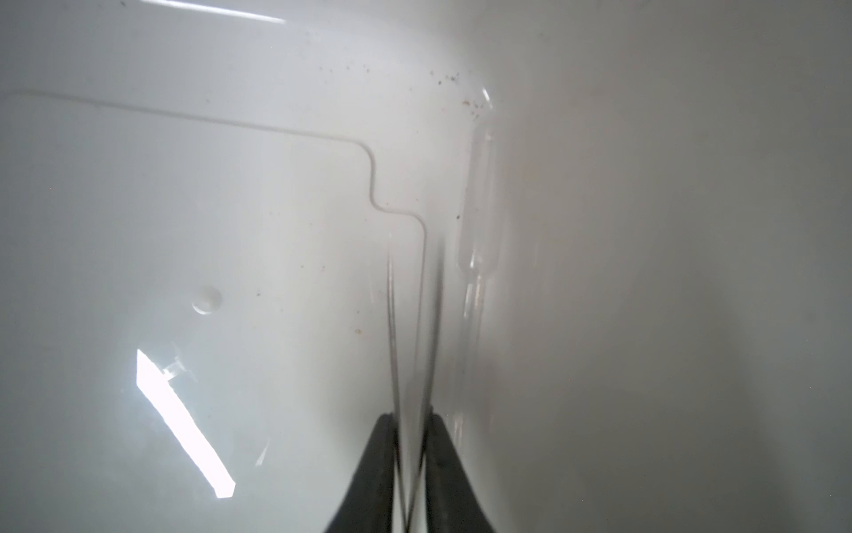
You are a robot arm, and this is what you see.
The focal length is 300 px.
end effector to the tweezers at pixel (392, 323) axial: 28 mm
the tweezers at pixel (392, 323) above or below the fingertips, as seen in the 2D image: above
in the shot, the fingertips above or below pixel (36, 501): above
